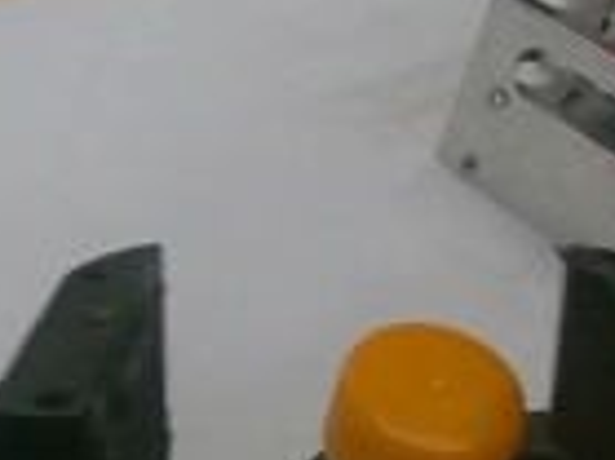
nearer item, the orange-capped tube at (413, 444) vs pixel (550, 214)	the orange-capped tube at (413, 444)
